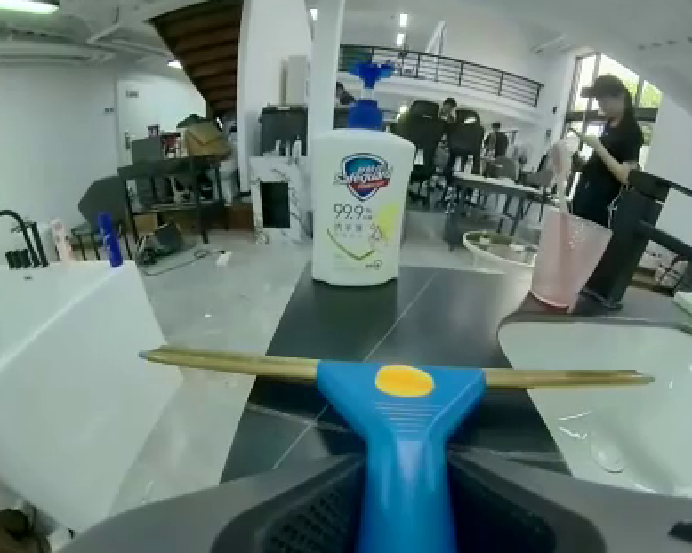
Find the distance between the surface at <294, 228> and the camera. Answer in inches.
114.9 inches

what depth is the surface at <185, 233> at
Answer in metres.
3.484 metres

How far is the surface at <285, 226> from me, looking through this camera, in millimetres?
2919 millimetres

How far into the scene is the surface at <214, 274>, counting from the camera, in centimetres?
241.4 centimetres

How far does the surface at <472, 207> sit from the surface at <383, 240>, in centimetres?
349.2 centimetres

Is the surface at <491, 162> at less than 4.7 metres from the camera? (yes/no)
Yes

